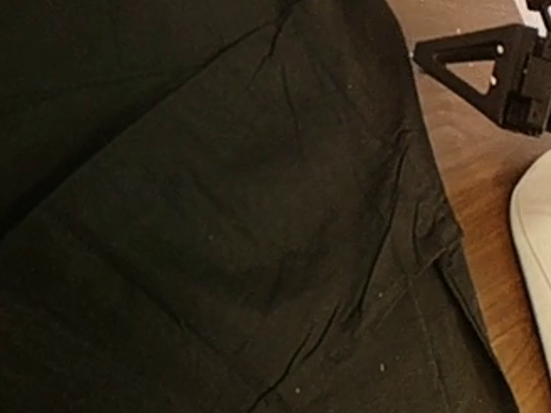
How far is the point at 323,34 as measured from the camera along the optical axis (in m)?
0.378

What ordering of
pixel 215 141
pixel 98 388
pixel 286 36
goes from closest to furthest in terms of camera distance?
pixel 98 388, pixel 215 141, pixel 286 36

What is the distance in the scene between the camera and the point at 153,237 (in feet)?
0.849

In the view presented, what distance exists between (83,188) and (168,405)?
0.105 m

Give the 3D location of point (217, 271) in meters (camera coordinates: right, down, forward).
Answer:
(-0.029, 0.032, 0.278)

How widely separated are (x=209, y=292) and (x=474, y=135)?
332 millimetres

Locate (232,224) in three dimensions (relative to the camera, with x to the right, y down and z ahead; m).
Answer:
(-0.022, 0.009, 0.290)

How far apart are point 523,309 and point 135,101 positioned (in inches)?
15.73

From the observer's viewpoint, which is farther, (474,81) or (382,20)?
(474,81)

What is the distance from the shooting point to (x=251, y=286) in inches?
11.36

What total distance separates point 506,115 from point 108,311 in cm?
26.9

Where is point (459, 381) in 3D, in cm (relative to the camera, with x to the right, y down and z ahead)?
(14.0, 13.0, 39.7)

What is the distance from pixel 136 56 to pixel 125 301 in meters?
0.123

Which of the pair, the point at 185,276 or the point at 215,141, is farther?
the point at 215,141

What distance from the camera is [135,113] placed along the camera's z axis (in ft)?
0.875

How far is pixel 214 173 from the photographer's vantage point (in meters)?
0.290

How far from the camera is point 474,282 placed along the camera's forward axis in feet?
1.436

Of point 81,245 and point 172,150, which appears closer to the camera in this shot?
point 81,245

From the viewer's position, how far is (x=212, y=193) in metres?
0.286

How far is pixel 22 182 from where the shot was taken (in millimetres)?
223

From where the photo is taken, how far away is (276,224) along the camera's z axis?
1.014ft

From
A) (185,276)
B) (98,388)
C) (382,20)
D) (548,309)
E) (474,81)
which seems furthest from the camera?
(474,81)

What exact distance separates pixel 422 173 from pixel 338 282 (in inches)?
5.26
